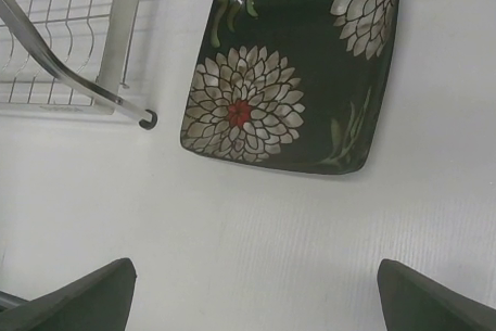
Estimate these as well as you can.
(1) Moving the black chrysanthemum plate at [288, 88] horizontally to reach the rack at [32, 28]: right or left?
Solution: left
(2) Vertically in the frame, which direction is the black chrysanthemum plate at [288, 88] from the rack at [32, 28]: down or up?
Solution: down
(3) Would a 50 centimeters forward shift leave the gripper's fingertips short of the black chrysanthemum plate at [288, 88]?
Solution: no
